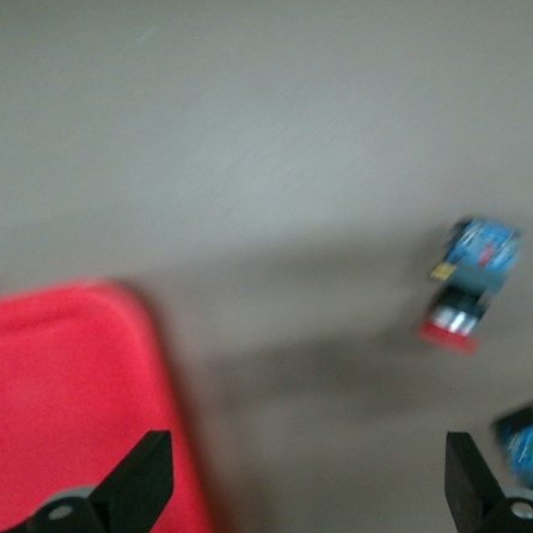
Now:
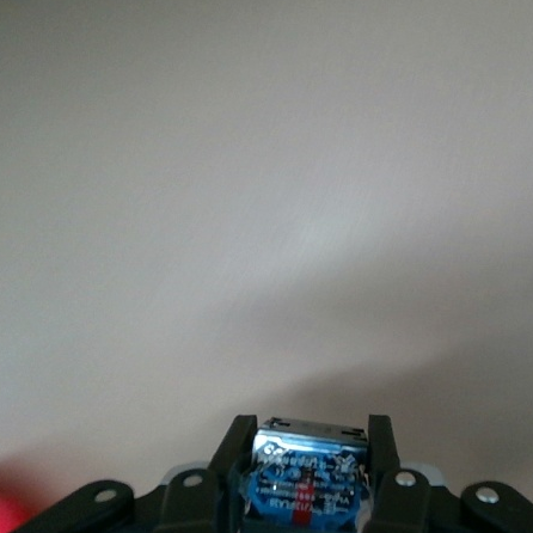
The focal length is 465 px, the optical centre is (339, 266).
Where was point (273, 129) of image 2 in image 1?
[403, 64]
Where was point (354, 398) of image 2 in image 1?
[415, 280]
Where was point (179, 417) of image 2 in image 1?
[281, 269]
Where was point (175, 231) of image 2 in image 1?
[309, 124]
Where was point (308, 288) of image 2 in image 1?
[401, 192]
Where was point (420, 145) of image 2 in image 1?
[506, 105]
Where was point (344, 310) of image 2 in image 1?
[423, 214]
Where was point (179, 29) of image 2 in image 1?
out of view
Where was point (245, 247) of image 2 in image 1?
[361, 151]
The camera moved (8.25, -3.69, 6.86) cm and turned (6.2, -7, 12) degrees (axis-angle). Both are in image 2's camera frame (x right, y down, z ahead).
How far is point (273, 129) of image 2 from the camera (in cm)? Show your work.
Same point in image 1: (403, 64)
Lens distortion: small
Corrected for the turn = (403, 64) rotated by (-6.2, 7, -12) degrees = (420, 104)
Disparity in x = 420 - 273 = 147 px
Pixels from centre = 420 - 339 = 81 px
Depth = (focal length · move right - pixels from centre · move ahead) / disparity = (465 · 8.25 - 81 · 6.86) / 147 = (3836.25 - 555.66) / 147 = 3280.59 / 147 = 22.3 cm
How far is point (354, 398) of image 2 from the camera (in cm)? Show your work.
Same point in image 1: (415, 280)
Lens distortion: small
Corrected for the turn = (415, 280) rotated by (-6.2, 7, -12) degrees = (482, 309)
Disparity in x = 482 - 354 = 128 px
Pixels from centre = 482 - 339 = 143 px
Depth = (focal length · move right - pixels from centre · move ahead) / disparity = (465 · 8.25 - 143 · 6.86) / 128 = (3836.25 - 980.98) / 128 = 2855.27 / 128 = 22.3 cm
